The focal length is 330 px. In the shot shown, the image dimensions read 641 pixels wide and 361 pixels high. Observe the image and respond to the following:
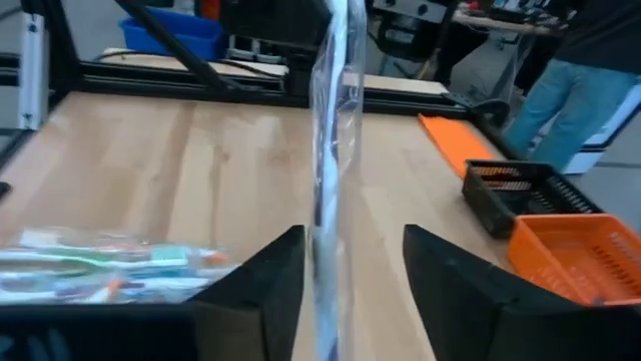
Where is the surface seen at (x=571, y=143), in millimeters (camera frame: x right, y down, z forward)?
(1292, -193, 1661)

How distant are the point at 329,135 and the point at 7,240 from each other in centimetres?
35.9

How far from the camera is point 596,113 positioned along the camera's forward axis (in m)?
1.55

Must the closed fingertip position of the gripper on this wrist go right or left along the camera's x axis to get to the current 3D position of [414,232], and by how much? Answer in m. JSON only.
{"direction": "right", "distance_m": 0.017}

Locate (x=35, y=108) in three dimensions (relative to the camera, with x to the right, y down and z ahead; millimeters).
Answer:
(-372, -94, 416)

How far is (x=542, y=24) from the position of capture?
6.967 feet

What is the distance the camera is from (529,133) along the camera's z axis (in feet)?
6.04

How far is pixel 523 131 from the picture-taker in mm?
1847

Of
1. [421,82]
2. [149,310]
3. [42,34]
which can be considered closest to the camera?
[149,310]

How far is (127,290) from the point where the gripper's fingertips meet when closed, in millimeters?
225

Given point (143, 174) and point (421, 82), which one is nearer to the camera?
point (143, 174)

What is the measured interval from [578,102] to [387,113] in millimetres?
1510

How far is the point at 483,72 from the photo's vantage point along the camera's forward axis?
11.383 feet

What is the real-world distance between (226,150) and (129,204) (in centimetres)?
14.4

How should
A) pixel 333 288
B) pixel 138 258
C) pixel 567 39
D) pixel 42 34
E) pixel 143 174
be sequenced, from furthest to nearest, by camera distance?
1. pixel 567 39
2. pixel 42 34
3. pixel 143 174
4. pixel 138 258
5. pixel 333 288

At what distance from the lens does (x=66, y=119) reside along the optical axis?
0.44m

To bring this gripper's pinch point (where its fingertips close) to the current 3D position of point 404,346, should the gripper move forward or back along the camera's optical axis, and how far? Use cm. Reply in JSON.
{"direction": "forward", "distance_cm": 17.8}

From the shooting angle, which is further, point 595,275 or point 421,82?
point 421,82

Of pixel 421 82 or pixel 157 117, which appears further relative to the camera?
pixel 421 82

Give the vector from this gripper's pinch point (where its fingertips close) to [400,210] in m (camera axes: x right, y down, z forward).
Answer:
(0.092, 0.019, 0.317)

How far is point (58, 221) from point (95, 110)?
21.5cm

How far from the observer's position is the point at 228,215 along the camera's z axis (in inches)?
14.40

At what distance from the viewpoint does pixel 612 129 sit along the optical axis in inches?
81.22

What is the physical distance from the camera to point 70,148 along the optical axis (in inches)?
15.70

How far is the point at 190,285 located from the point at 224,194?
0.14 meters

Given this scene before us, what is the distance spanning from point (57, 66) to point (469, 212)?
61.9 cm

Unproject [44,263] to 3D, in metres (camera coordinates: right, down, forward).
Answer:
(-0.229, 0.068, 0.265)
